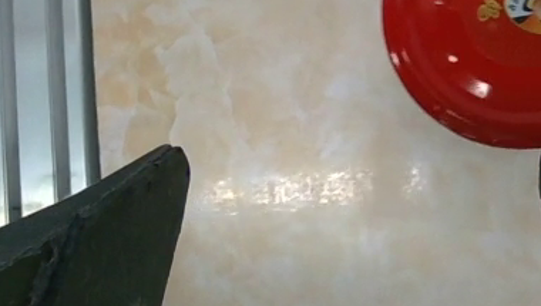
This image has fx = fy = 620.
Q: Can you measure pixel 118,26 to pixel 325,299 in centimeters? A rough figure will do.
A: roughly 17 centimetres
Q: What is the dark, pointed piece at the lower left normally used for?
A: It looks like a gripper finger, which is used for grasping and holding things.
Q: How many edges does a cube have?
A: Twelve edges
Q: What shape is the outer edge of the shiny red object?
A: Curved, like part of a circle
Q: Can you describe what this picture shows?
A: A glossy, beige marbled surface with a shiny red rounded object at the upper right, metallic bars at the left and a dark gripper finger at the lower left.
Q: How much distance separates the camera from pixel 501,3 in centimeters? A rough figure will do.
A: roughly 13 centimetres
